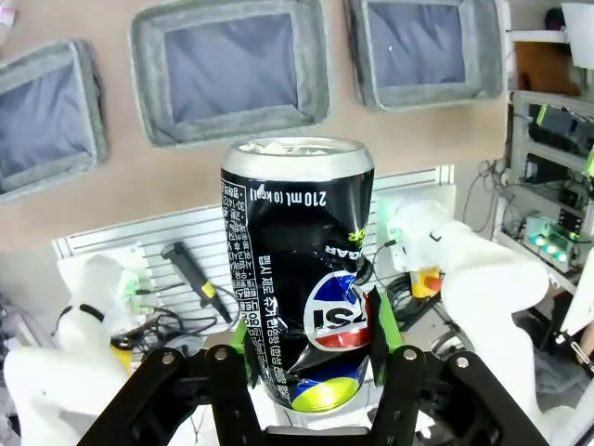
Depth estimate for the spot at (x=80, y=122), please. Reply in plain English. The spot at (x=80, y=122) sits 46.9 cm from the camera.
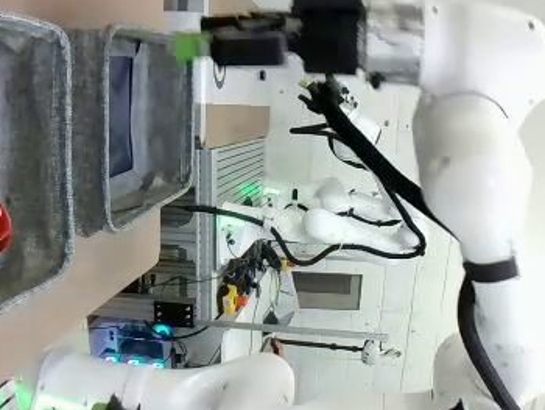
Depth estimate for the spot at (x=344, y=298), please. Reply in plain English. The spot at (x=344, y=298) sits 286.4 cm from the camera.
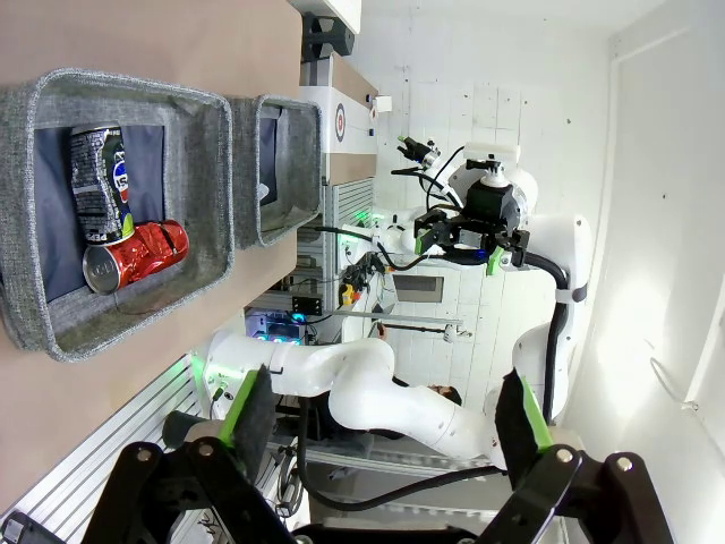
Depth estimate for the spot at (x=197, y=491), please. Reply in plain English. The spot at (x=197, y=491) sits 9.6 cm from the camera.
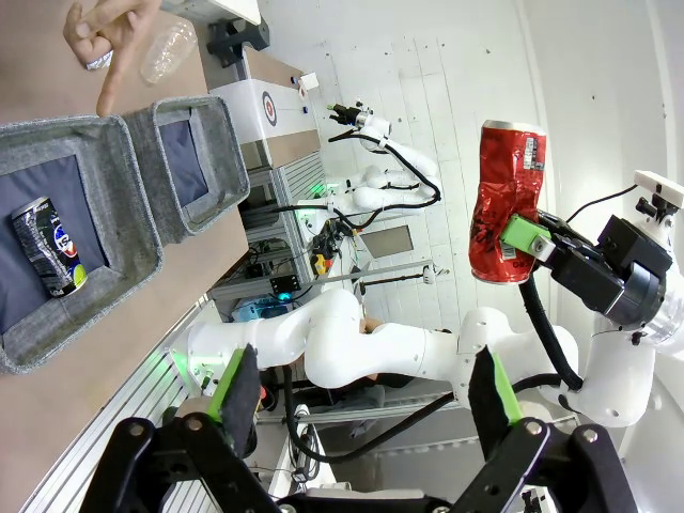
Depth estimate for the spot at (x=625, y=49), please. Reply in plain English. The spot at (x=625, y=49) sits 157.7 cm from the camera.
